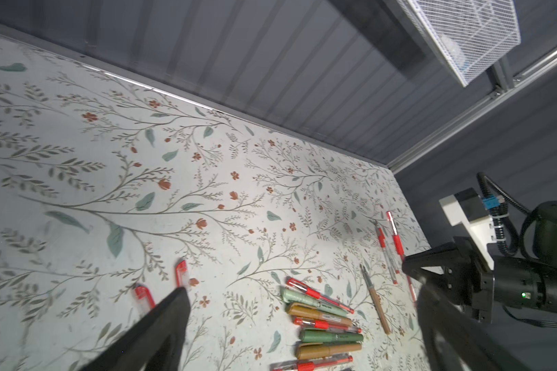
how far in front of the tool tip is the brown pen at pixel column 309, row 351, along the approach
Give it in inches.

Approx. 4.6 inches

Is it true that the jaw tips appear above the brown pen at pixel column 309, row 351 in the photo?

Yes

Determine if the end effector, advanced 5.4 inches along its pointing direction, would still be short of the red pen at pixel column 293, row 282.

Yes

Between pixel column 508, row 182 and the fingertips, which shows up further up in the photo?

Pixel column 508, row 182

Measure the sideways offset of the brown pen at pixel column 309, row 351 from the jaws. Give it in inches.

0.5 inches to the right

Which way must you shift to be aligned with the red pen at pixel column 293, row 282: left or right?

Left

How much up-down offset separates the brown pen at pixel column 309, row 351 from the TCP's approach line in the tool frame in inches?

10.8 inches down

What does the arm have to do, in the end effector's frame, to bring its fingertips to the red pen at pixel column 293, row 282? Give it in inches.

0.5 inches to the left, 9.3 inches down, 7.5 inches forward

